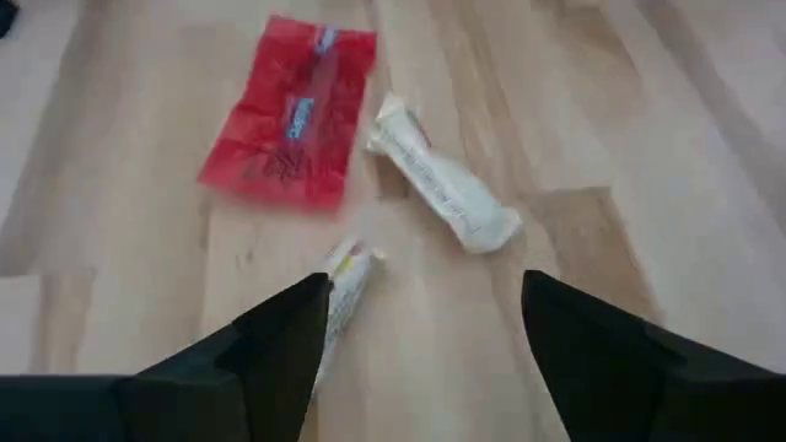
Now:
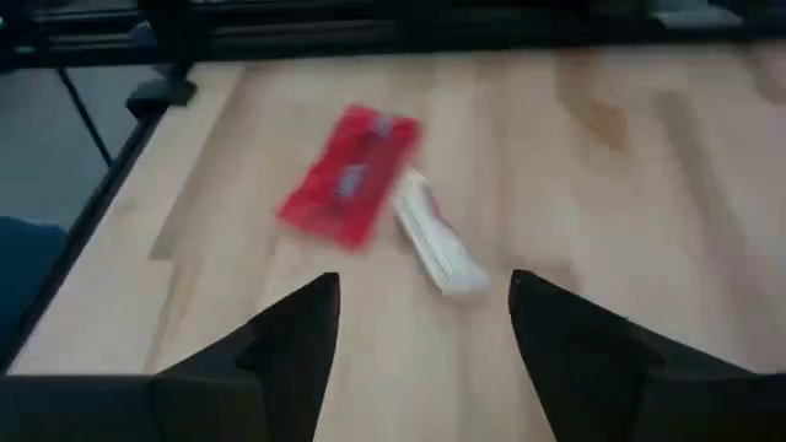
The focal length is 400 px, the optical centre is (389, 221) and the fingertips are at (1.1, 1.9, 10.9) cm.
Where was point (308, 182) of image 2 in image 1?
[239, 128]
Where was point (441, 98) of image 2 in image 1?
[388, 11]
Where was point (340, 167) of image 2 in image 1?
[280, 104]
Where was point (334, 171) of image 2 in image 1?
[272, 110]
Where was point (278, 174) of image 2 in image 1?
[188, 125]
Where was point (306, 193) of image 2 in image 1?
[240, 143]
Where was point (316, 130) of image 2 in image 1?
[229, 60]
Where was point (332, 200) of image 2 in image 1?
[278, 149]
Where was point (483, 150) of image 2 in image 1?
[463, 64]
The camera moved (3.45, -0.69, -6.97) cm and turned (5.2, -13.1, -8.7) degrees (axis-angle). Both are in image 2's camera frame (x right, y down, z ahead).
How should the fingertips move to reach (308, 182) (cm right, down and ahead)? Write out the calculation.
In image 1: (239, 128)
Lens distortion: small
Without the rotation = (239, 128) rotated by (-5.2, 13.1, 8.7) degrees = (350, 156)
Shift in x = 350 − 308 = 42 px
Pixels from centre = 350 − 389 = -39 px
Depth = (focal length × move right − pixels from centre × move ahead) ÷ shift = (400 × 3.45 − (-39) × (-6.97)) ÷ 42 = (1380 − 271.83) ÷ 42 = 1108.17 ÷ 42 = 26.4 cm
Right of the camera = (x − centre x) × depth ÷ focal length = (308 − 389) × 26.4 ÷ 400 = -5.3 cm
Down from the camera = (y − centre y) × depth ÷ focal length = (182 − 221) × 26.4 ÷ 400 = -2.6 cm
From the fingertips = (right, down, depth) − fingertips = (-5.3, -2.6, 26.4) − (1.1, 1.9, 10.9) = (-6.4, -4.5, 15.5) cm
Between the fingers? no
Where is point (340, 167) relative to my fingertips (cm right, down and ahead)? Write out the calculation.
In image 1: (280, 104)
Lens distortion: small
Without the rotation = (280, 104) rotated by (-5.2, 13.1, 8.7) degrees = (390, 138)
Shift in x = 390 − 340 = 50 px
Pixels from centre = 390 − 389 = 1 px
Depth = (focal length × move right − pixels from centre × move ahead) ÷ shift = (400 × 3.45 − 1 × (-6.97)) ÷ 50 = (1380 − (-6.97)) ÷ 50 = 1386.97 ÷ 50 = 27.7 cm
Right of the camera = (x − centre x) × depth ÷ focal length = (340 − 389) × 27.7 ÷ 400 = -3.4 cm
Down from the camera = (y − centre y) × depth ÷ focal length = (167 − 221) × 27.7 ÷ 400 = -3.7 cm
From the fingertips = (right, down, depth) − fingertips = (-3.4, -3.7, 27.7) − (1.1, 1.9, 10.9) = (-4.5, -5.6, 16.8) cm
Between the fingers? no
